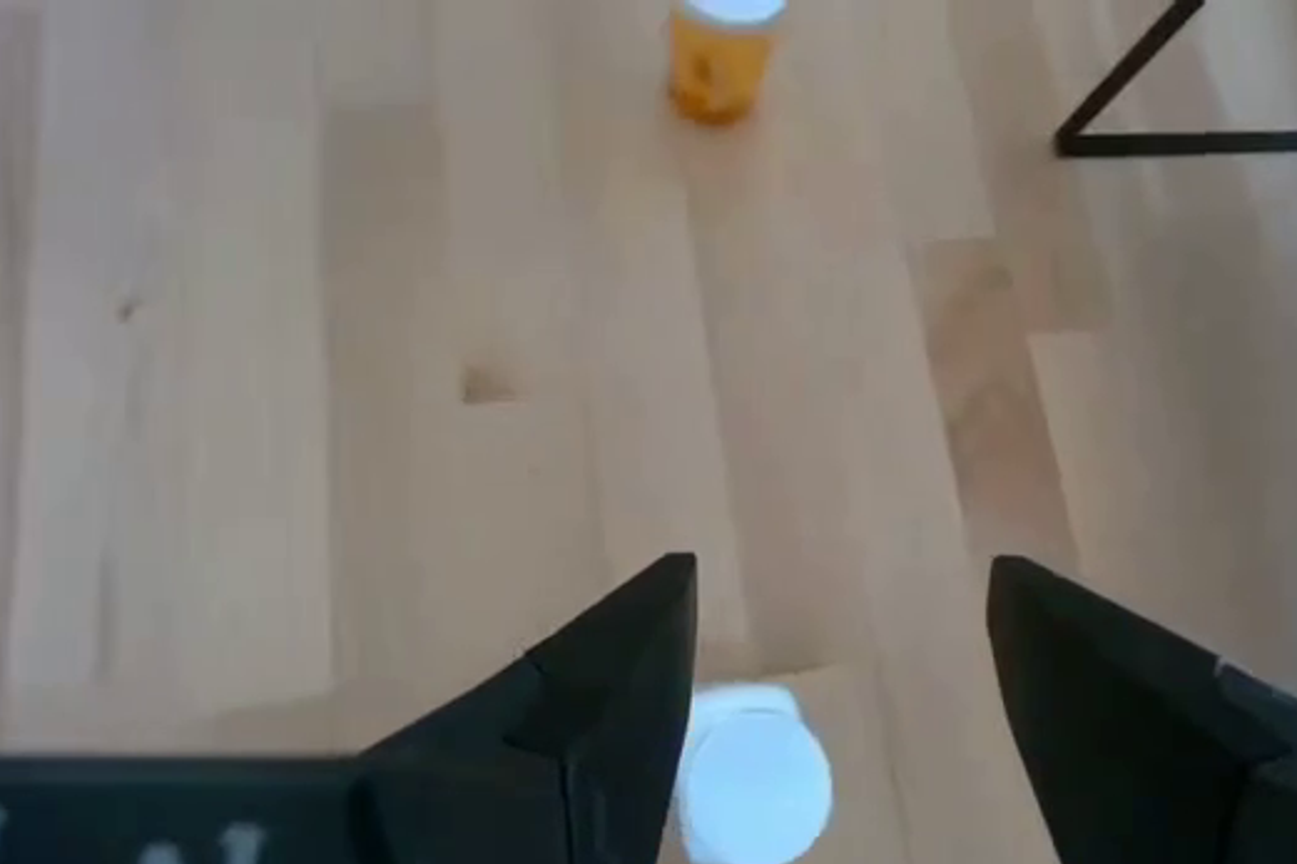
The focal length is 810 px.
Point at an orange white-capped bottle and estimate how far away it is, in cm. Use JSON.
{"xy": [705, 38], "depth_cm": 30.3}
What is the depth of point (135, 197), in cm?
29.8
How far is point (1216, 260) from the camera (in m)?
0.38
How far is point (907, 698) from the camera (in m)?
0.30
